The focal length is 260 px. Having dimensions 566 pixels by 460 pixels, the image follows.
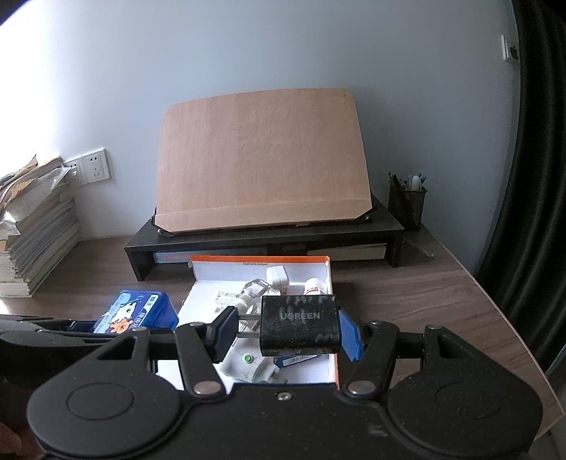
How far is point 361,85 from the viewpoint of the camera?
48.5cm

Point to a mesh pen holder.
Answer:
(406,205)

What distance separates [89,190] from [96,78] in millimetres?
313

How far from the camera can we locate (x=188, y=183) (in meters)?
0.45

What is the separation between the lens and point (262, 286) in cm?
34.5

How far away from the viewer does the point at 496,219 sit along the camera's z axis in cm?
62.5

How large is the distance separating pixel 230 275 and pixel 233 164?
19.7cm

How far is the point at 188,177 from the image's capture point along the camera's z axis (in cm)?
45.2

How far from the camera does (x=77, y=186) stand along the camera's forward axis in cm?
56.7

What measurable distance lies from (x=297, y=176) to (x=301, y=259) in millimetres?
148

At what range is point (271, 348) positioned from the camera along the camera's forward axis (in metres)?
0.11

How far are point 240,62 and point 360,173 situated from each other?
349mm

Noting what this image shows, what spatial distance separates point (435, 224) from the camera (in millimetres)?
648

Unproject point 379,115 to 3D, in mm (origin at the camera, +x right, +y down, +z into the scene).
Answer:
(217, -297, 517)

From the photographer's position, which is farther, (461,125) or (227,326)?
(461,125)

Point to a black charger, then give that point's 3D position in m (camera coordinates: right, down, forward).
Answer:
[299, 326], at (0.007, 0.035, 0.114)

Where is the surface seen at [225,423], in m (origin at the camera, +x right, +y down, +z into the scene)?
(-0.012, 0.037, 0.045)

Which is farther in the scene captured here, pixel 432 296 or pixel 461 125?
pixel 461 125

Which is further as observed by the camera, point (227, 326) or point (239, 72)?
point (239, 72)
